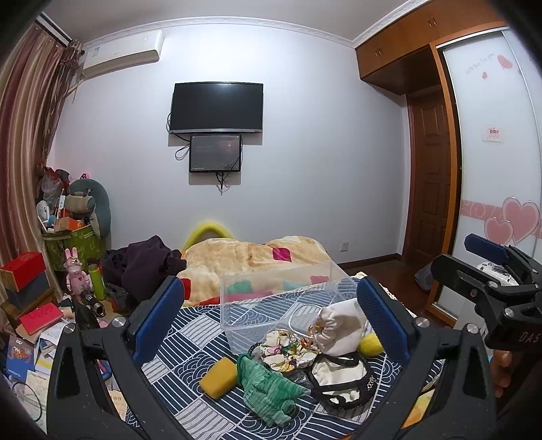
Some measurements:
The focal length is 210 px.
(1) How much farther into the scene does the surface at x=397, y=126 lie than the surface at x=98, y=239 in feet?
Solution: ~2.3 ft.
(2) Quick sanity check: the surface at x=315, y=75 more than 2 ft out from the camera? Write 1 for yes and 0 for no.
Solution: 1
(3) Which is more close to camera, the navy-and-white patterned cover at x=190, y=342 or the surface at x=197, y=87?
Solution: The navy-and-white patterned cover at x=190, y=342.
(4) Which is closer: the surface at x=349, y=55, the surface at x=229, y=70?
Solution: The surface at x=229, y=70.
